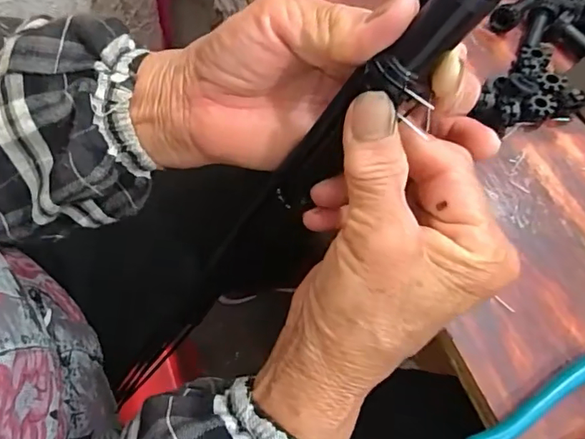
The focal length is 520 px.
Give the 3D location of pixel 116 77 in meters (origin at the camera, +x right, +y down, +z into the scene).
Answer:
(-0.086, -0.069, 0.245)

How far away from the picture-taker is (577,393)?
286 mm

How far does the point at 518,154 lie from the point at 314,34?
196 mm

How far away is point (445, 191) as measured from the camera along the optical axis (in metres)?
0.218

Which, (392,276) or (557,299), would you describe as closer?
(392,276)

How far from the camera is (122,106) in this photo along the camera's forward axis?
0.807ft

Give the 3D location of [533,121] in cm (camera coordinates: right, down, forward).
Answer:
(15.1, -6.2, 36.4)

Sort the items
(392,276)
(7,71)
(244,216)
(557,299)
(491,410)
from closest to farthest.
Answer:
1. (392,276)
2. (7,71)
3. (491,410)
4. (557,299)
5. (244,216)

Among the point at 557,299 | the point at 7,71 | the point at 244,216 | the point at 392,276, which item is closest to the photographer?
the point at 392,276

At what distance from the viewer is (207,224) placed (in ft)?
1.840

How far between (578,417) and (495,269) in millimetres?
125

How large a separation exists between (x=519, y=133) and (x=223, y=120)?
214 mm

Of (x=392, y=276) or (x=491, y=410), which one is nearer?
(x=392, y=276)

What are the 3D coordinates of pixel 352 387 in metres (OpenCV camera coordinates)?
(0.023, 0.068, 0.211)

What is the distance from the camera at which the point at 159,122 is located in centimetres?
25.1

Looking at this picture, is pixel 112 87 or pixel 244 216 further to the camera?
pixel 244 216

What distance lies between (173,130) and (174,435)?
140mm

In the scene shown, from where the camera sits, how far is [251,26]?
216 mm

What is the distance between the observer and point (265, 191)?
562mm

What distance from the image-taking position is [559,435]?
0.897 ft

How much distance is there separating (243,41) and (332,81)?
52 mm

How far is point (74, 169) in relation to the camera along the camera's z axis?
0.242m

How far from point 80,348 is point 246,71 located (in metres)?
0.231
